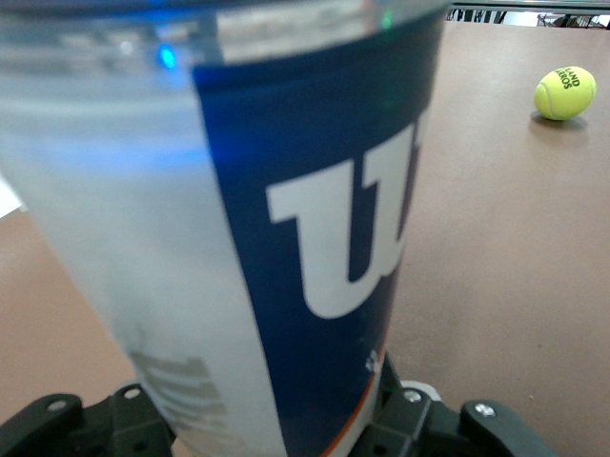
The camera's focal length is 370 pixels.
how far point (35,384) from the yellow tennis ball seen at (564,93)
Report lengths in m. Approx. 0.609 m
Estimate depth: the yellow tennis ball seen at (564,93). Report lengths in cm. Approx. 46.0 cm
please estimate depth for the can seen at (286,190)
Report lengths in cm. Approx. 6.9 cm
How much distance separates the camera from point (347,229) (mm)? Approx. 77 mm
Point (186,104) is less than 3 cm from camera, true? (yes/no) No
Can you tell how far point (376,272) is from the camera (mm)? Approx. 91 mm
